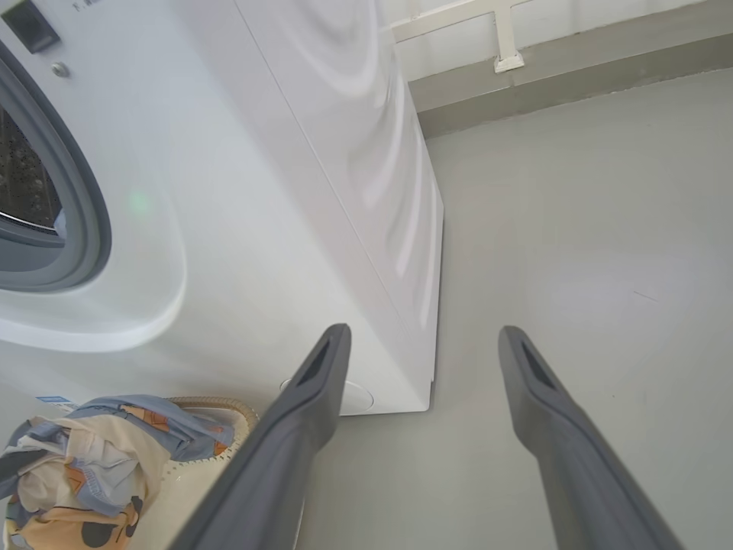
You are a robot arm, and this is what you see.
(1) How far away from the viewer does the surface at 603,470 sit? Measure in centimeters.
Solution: 5.8cm.
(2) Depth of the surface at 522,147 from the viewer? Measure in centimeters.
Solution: 70.6cm.
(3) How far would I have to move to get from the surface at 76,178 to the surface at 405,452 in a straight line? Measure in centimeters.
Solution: 39.1cm.
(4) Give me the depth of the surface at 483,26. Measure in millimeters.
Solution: 787mm.
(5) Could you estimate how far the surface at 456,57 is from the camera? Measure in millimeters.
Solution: 853mm.
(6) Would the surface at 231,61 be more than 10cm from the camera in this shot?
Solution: Yes.
